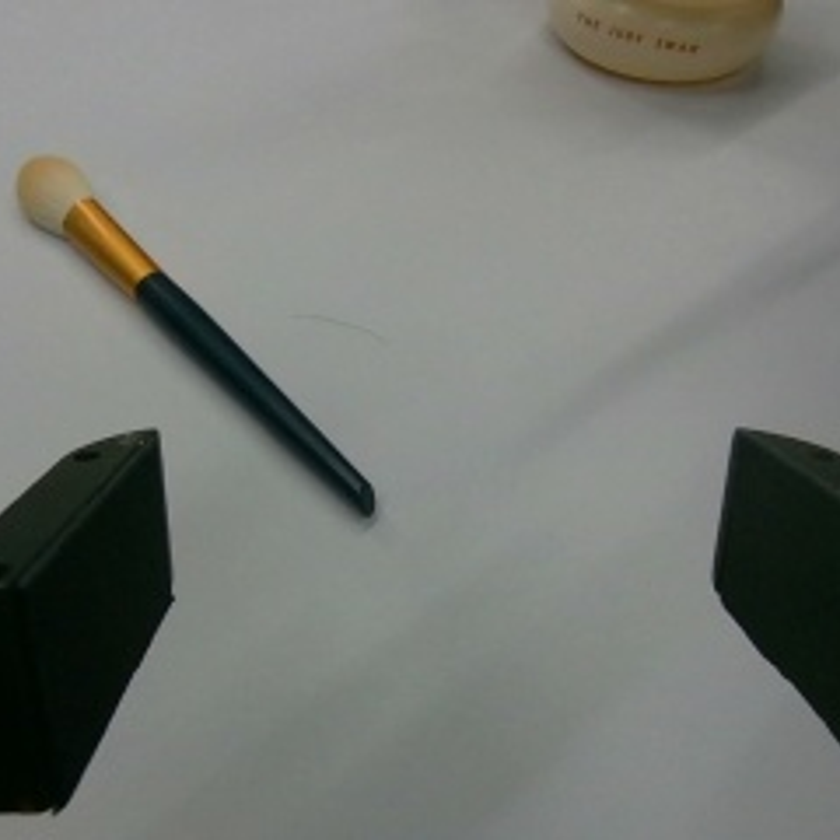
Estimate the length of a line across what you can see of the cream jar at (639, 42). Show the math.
Actual size ≈ 8.6 cm
Edges: (561, 42), (768, 42)
Size in pixels = 768 - 561 = 207 px
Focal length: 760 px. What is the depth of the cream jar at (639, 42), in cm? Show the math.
Distance from the camera = focal length * actual size / size in pixels = 760 * 8.6 / 207 = 31.6 cm
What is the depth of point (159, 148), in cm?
29.6
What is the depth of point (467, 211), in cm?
27.8
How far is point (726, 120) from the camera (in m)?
0.33
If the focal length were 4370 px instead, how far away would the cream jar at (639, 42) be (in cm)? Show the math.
Distance from the camera = focal length * actual size / size in pixels = 4370 * 8.6 / 207 = 181.6 cm
